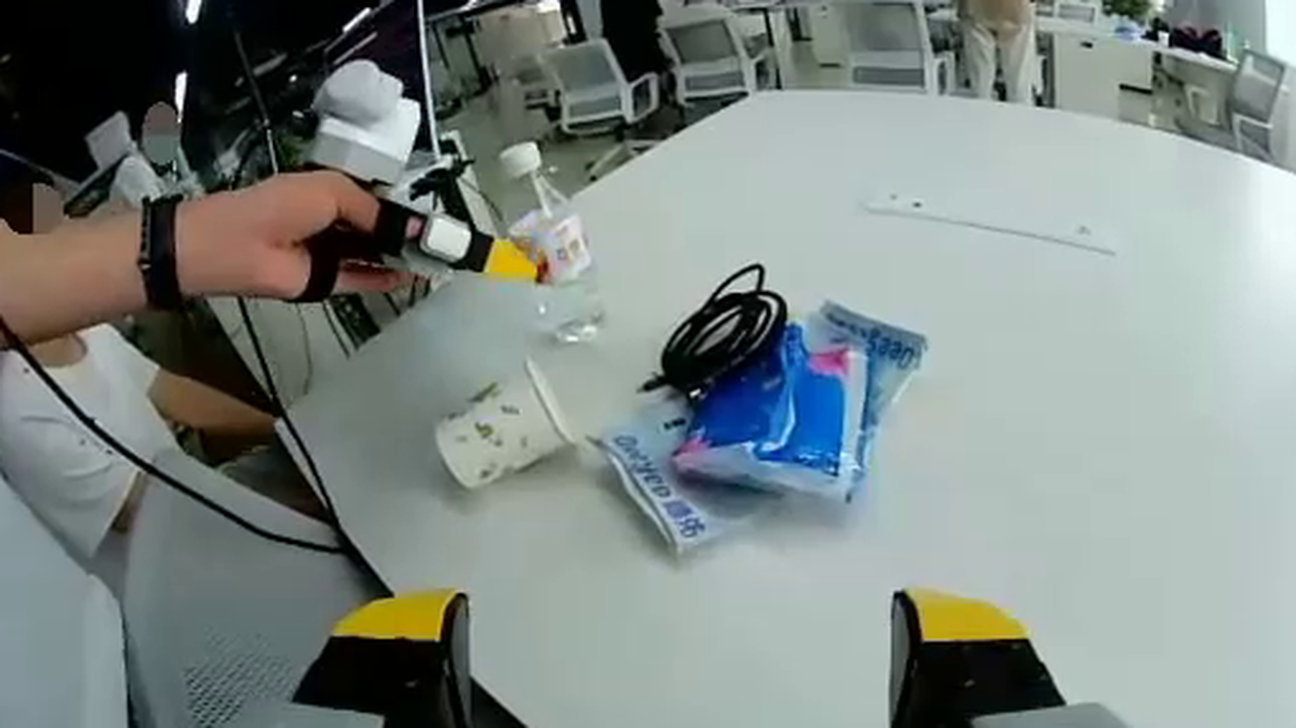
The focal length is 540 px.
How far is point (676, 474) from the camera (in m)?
0.316
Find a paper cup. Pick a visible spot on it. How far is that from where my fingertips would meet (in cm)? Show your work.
Where the fingertips would meet: at (709, 577), depth ≈ 12.8 cm
Paper cup: at (513, 423), depth ≈ 32.7 cm
Forward = object depth − fingertip depth = 32.7 − 12.8 = 19.9 cm
Right of the fingertips ≈ -10.6 cm
Down from the fingertips ≈ -1.4 cm
Straight-line distance = √(forward² + right² + down²) = √(19.9² + (-10.6)² + (-1.4)²) = 22.6 cm
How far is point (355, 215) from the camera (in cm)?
27.5
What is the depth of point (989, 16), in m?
1.839
